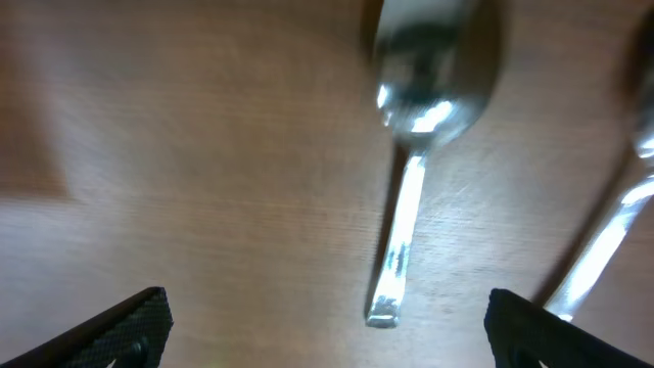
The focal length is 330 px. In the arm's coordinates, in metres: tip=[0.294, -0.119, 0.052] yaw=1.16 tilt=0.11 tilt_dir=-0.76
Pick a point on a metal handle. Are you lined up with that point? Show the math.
Metal handle: pixel (382, 318)
Spot straight below the gripper: (330, 188)
Gap right in the picture ≈ 0.033 m
Gap up in the picture ≈ -0.087 m
Picture right, in the arm's axes = (cos(yaw), sin(yaw)) = (cos(1.16), sin(1.16)) = (0.399, 0.917)
Picture up, in the arm's axes = (-sin(yaw), cos(yaw)) = (-0.917, 0.399)
Move = gap right * picture right + gap up * picture up = 0.033 * (0.399, 0.917) + (-0.087) * (-0.917, 0.399) = (0.093, -0.004) m
Goal = tip + move = (0.294, -0.119) + (0.093, -0.004) = (0.387, -0.123) m
Distance to move = sqrt(0.093^2 + (-0.004)^2) = 0.093 m
Lined up (within 0.02 m)? 0.093 >= 0.02, so no
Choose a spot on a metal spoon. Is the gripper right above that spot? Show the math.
Metal spoon: pixel (439, 35)
Spot straight below the gripper: (330, 188)
Gap right in the picture ≈ 0.035 m
Gap up in the picture ≈ 0.065 m
Picture right, in the arm's axes = (cos(yaw), sin(yaw)) = (cos(1.16), sin(1.16)) = (0.399, 0.917)
Picture up, in the arm's axes = (-sin(yaw), cos(yaw)) = (-0.917, 0.399)
Move = gap right * picture right + gap up * picture up = 0.035 * (0.399, 0.917) + 0.065 * (-0.917, 0.399) = (-0.046, 0.058) m
Goal = tip + move = (0.294, -0.119) + (-0.046, 0.058) = (0.248, -0.061) m
Distance to move = sqrt((-0.046)^2 + 0.058^2) = 0.074 m
Lined up (within 0.02 m)? 0.074 >= 0.02, so no
